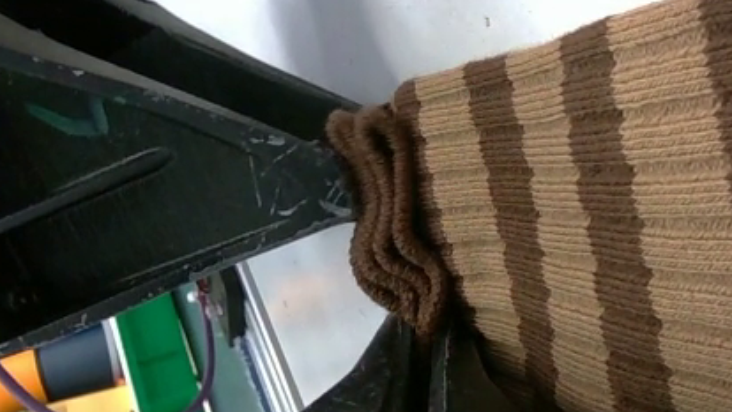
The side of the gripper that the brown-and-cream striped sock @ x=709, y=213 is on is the right.
